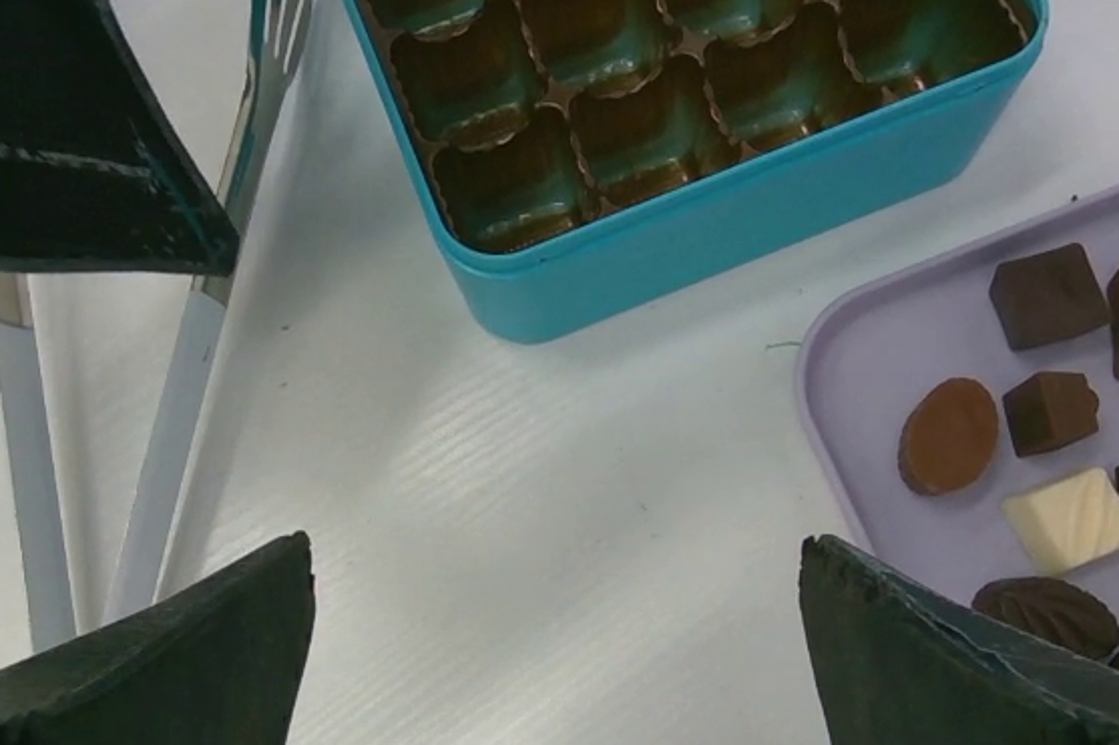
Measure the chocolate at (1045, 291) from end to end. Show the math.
Actual size ≈ 2.7 cm
Edge pixels: (1036, 255), (1059, 341)
Size in pixels = √((1059 − 1036)² + (341 − 255)²) = 89 px
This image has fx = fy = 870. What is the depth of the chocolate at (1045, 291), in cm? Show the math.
Distance from the camera = focal length × actual size ÷ size in pixels = 870 × 2.7 ÷ 89 = 26.4 cm
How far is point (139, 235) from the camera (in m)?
0.204
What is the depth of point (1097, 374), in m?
0.265
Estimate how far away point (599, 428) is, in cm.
28.0
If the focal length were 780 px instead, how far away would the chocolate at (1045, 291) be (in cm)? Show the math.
Distance from the camera = focal length × actual size ÷ size in pixels = 780 × 2.7 ÷ 89 = 23.7 cm
